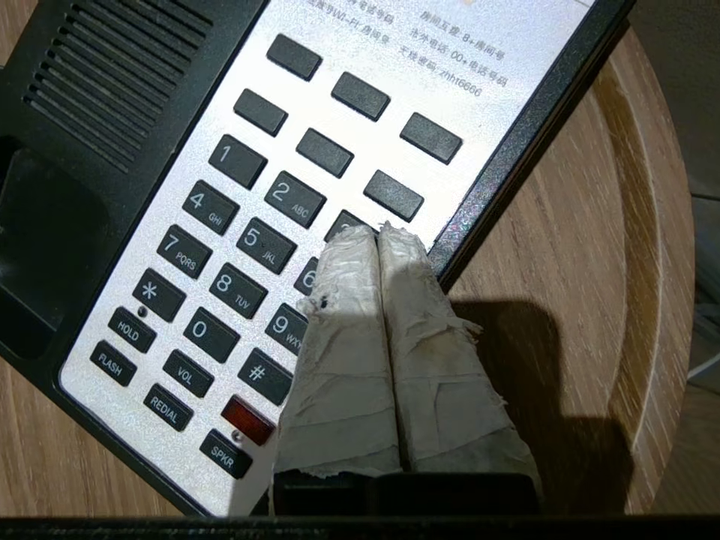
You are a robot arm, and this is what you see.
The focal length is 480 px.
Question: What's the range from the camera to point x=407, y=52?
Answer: 12.4 centimeters.

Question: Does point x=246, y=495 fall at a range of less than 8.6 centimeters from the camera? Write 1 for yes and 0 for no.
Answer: 0

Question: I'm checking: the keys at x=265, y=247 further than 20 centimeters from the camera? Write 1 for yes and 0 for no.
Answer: 0

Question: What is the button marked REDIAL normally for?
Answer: Calling the last dialed number again

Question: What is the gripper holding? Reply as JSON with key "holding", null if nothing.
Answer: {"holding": null}

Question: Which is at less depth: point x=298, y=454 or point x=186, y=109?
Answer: Point x=298, y=454.

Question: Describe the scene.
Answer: A black and silver desk phone sits at an angle on a round, wood-look table. Two gripper fingers wrapped in worn, whitish tape are closed together over the right side of its keypad. Light falls on the scene, and the gripper casts a dark shadow on the table.

